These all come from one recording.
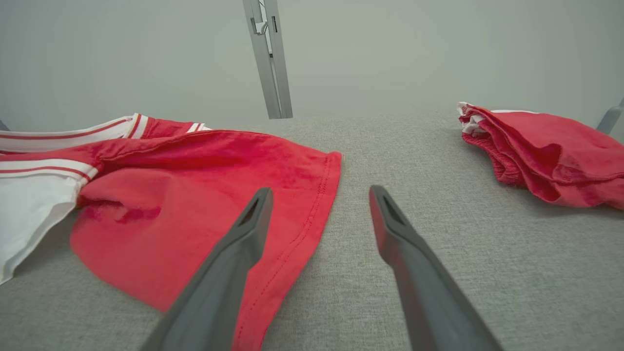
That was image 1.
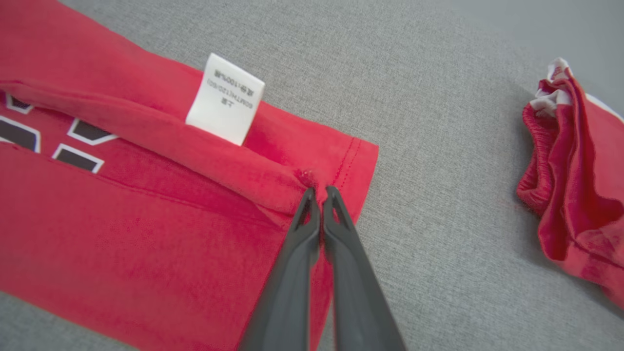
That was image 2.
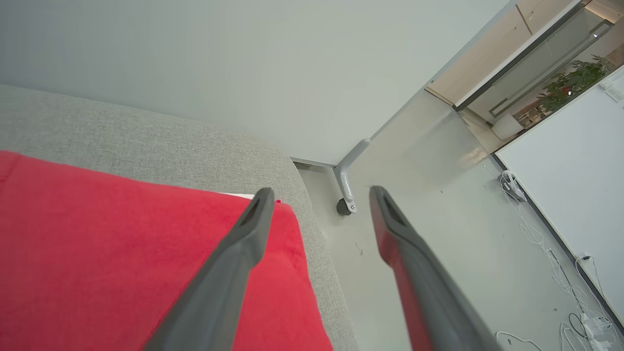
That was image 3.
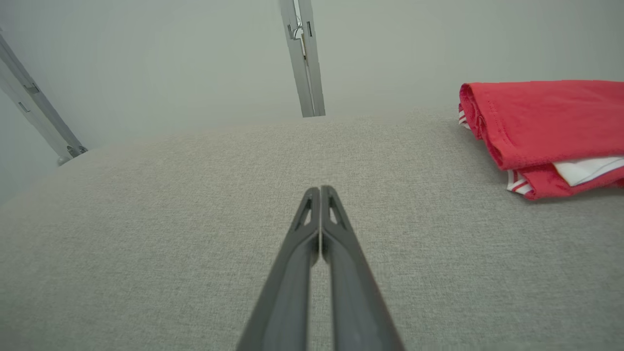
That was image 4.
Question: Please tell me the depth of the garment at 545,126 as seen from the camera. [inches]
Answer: 9.1

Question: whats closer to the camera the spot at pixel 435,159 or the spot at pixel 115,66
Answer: spot at pixel 435,159

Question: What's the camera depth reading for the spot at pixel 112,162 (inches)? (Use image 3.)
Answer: 8.3

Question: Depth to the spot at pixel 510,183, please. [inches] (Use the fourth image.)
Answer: 9.3

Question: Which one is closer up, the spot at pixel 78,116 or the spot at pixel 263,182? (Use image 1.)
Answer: spot at pixel 263,182

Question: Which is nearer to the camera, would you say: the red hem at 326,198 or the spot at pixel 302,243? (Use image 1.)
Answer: spot at pixel 302,243

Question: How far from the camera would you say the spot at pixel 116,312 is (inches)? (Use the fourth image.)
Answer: 7.9

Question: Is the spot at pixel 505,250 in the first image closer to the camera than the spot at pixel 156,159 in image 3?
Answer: yes

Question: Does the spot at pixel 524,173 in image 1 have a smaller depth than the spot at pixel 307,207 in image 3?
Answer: yes

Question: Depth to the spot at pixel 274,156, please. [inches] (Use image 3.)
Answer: 14.2

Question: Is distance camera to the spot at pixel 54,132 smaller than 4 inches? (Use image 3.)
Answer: no

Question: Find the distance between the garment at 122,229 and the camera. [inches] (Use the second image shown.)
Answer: 5.0

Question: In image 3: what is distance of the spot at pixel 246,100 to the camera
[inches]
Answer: 22.1

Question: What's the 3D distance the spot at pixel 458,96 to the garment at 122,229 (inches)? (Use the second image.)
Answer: 10.1

